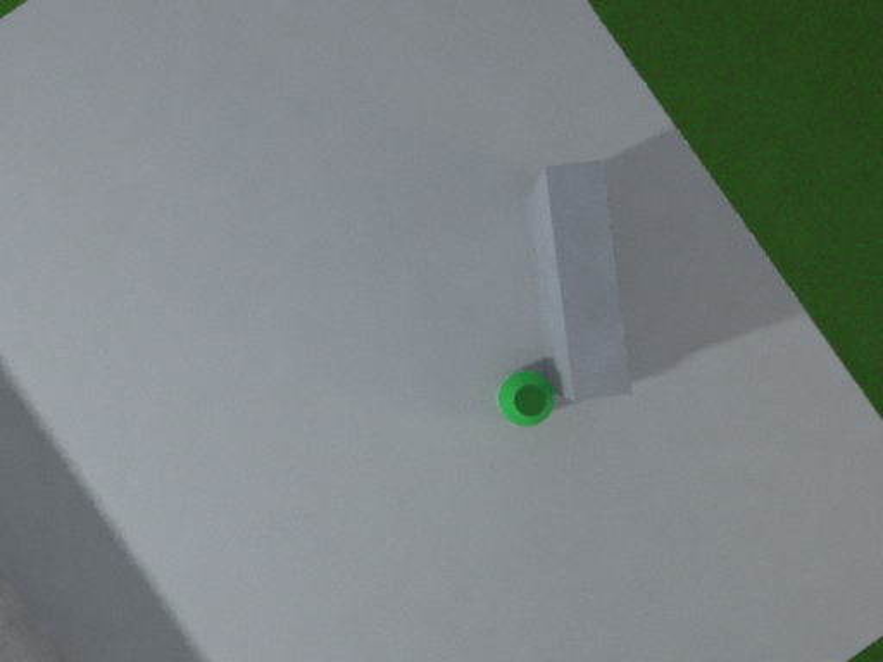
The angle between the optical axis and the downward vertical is 1 degree.
